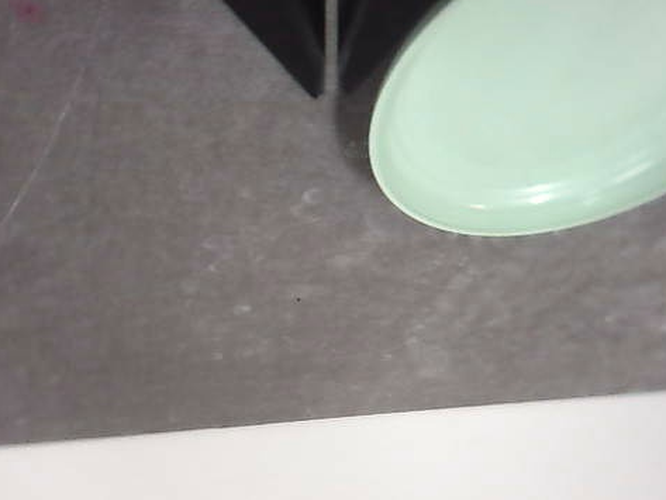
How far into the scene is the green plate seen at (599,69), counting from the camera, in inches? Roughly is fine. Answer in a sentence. That's 12 in.
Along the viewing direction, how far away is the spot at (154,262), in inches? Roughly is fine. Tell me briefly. Depth: 16 in.
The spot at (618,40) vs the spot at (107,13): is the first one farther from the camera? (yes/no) yes
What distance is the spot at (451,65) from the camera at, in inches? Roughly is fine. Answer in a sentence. The spot at (451,65) sits about 11 in away.
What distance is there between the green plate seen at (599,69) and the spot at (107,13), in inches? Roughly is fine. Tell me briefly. Close to 9 in.
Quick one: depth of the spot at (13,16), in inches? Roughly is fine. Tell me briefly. 9 in or so.
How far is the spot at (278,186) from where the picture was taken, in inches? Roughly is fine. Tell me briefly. About 14 in.
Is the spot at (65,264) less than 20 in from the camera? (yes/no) yes
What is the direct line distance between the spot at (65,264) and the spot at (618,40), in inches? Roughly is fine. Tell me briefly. About 13 in.
